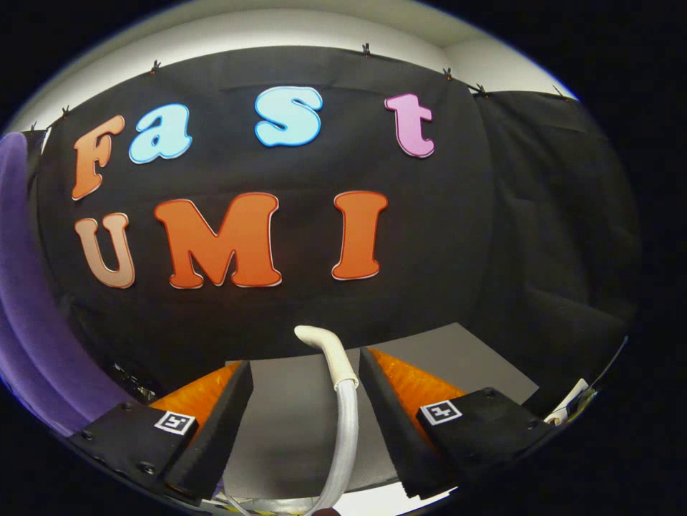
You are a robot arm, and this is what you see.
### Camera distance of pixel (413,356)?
42.7 centimetres

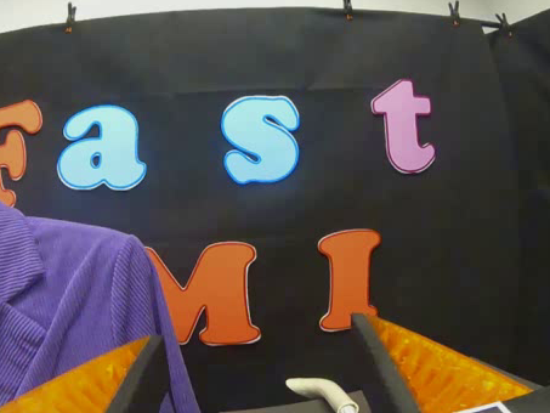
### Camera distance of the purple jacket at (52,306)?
29.4 centimetres

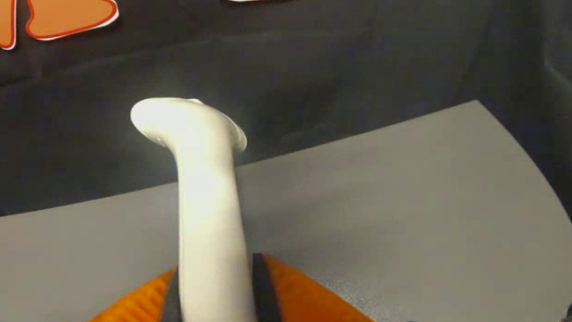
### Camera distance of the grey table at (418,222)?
23.5 centimetres

